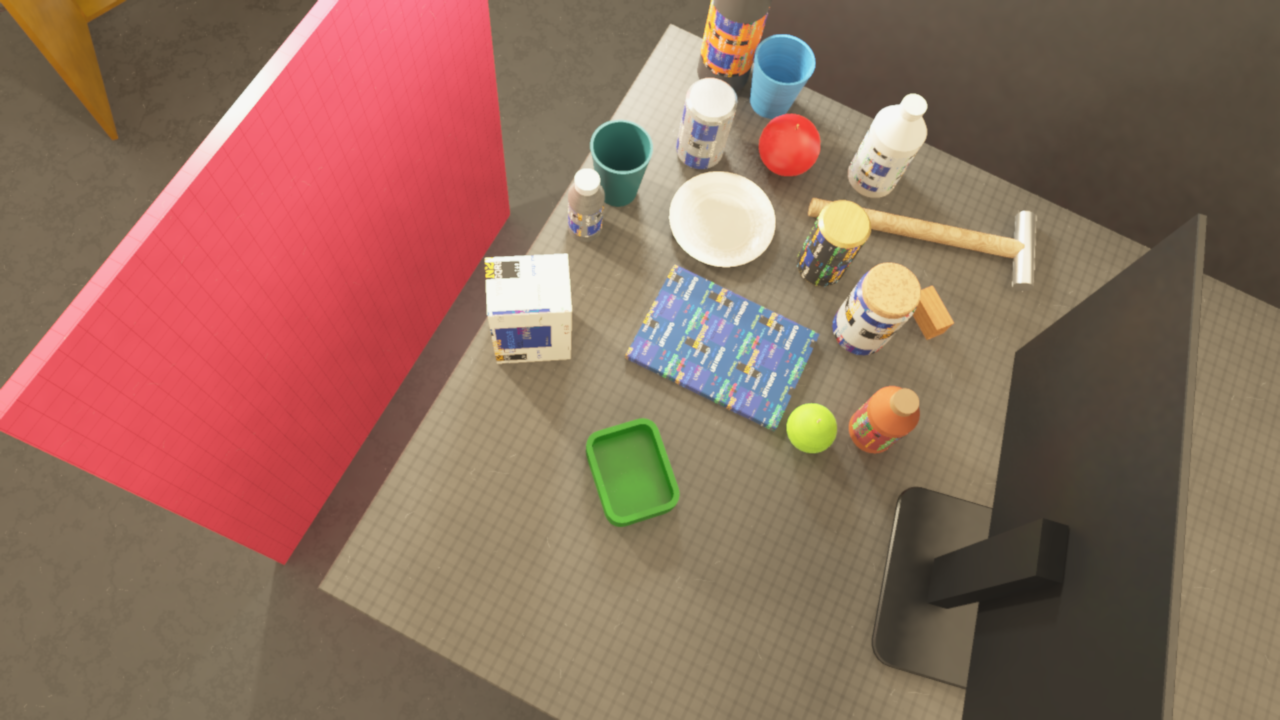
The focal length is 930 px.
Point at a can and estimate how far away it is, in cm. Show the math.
Location: (833, 243)
Opposite edges: (811, 230), (855, 256)
Size in the image = sqrt((855 - 811)^2 + (256 - 230)^2) = 51 px
Physical size ≈ 6.3 cm
Depth = focal length * physical size / size in the image = 930 * 6.3 / 51 = 114.9 cm
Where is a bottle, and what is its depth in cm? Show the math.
Location: (885, 419)
Opposite edges: (867, 401), (902, 436)
Size in the image = sqrt((902 - 867)^2 + (436 - 401)^2) = 49 px
Physical size ≈ 5.7 cm
Depth = focal length * physical size / size in the image = 930 * 5.7 / 49 = 108.2 cm
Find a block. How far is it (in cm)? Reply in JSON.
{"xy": [931, 314], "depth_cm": 120.3}
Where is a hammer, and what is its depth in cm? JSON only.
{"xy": [963, 238], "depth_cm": 126.0}
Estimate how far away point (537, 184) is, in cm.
227.6
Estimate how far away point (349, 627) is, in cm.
189.3
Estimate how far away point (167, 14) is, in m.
2.358
